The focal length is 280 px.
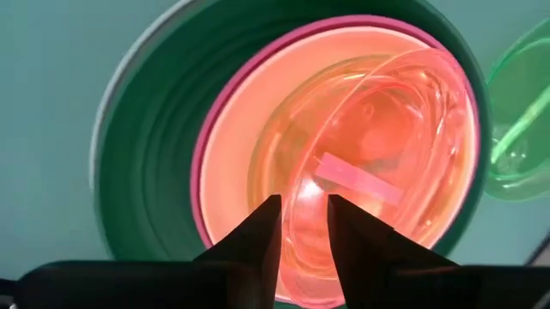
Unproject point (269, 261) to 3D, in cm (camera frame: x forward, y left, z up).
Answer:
(6.7, 0.2, -2.5)

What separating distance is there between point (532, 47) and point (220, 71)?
0.244 m

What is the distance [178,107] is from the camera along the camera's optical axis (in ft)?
0.539

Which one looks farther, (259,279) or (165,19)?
(165,19)

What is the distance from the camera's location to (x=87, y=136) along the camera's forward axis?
0.167 m

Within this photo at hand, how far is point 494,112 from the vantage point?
23.2cm

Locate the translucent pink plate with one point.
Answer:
(388, 163)

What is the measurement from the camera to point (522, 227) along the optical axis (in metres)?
0.293

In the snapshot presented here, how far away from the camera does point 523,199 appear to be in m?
0.278

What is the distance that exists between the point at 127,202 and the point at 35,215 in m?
0.061

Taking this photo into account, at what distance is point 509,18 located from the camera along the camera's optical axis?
0.205 m

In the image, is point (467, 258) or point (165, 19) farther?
point (467, 258)

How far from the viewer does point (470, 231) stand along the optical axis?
27.6cm

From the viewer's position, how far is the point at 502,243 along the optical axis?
11.61 inches

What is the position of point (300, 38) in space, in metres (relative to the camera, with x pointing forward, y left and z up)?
(0.151, -0.013, 0.065)

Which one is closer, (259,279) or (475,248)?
(259,279)

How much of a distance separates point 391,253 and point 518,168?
0.931 feet

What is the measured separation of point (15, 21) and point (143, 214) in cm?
12.3
